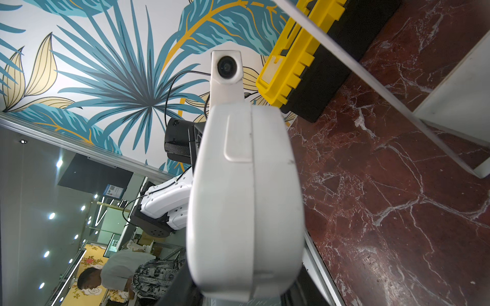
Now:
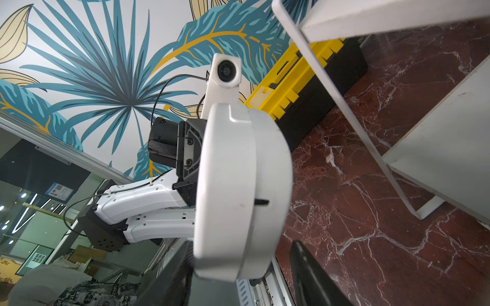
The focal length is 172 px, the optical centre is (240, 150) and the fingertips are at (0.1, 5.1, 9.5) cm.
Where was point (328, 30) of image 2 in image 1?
out of view
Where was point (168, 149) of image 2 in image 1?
[183, 150]
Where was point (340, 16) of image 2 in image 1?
out of view
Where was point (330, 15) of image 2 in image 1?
out of view
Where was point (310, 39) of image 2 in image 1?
out of view
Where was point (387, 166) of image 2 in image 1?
[422, 122]
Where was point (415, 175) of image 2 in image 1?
[460, 128]
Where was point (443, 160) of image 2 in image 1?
out of view
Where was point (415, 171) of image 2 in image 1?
[461, 122]
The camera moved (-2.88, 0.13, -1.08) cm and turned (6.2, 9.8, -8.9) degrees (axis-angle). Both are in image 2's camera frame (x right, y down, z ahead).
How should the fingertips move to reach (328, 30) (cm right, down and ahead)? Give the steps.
In image 1: out of view, so can't triangulate
Depth ≈ 9.7 cm
Right of the camera ≈ 4.9 cm
Down from the camera ≈ -6.3 cm
From the fingertips = (right, down, depth) - fingertips = (4.9, -6.3, 9.7) - (0.1, 5.1, 9.5) = (4.8, -11.4, 0.2) cm
If I closed now, would that point be between the fingertips? no
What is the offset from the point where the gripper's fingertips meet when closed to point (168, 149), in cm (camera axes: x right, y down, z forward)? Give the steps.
In image 1: (183, 150)
Lens distortion: small
With the camera's turn undone = (183, 150) rotated by (-6.2, -9.8, 8.9) degrees = (147, 157)
Parallax in x = 147 - 168 = -21 px
Pixels from centre = 147 - 240 = -93 px
Depth = (focal length · move right - pixels from centre · move ahead) / parallax = (172 · (-2.88) - (-93) · (-1.08)) / (-21) = (-495.36 - 100.44) / (-21) = -595.8 / (-21) = 28.4 cm
Right of the camera = (x - centre x) · depth / focal length = (168 - 240) · 28.4 / 172 = -11.9 cm
Down from the camera = (y - centre y) · depth / focal length = (149 - 150) · 28.4 / 172 = -0.2 cm
From the fingertips = (right, down, depth) - fingertips = (-11.9, -0.2, 28.4) - (0.1, 5.1, 9.5) = (-12.0, -5.3, 18.9) cm
If I closed now, would that point be between the fingertips? no
